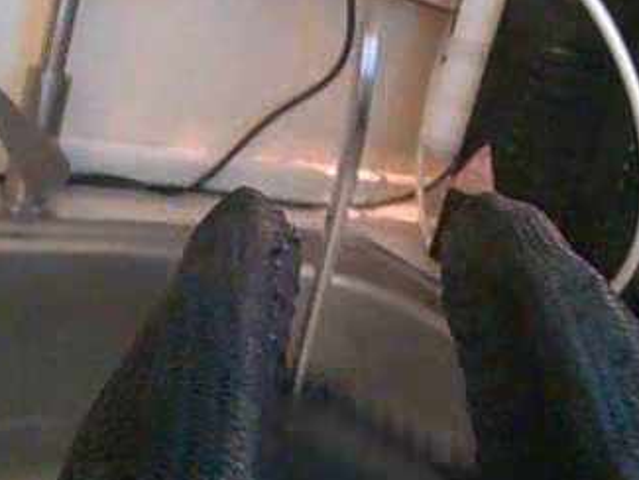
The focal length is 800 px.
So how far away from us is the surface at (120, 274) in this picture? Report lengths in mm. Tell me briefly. The depth of the surface at (120, 274) is 486 mm.
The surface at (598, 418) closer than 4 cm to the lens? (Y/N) N
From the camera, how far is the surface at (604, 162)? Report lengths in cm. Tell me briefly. From where the picture was taken, the surface at (604, 162) is about 52.1 cm away.
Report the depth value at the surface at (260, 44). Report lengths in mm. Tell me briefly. The surface at (260, 44) appears at a camera distance of 607 mm.
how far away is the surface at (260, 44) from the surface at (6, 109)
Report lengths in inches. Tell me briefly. The estimated distance from the surface at (260, 44) to the surface at (6, 109) is 9.5 in.
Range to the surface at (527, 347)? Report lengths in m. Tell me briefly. The camera is separated from the surface at (527, 347) by 0.074 m.
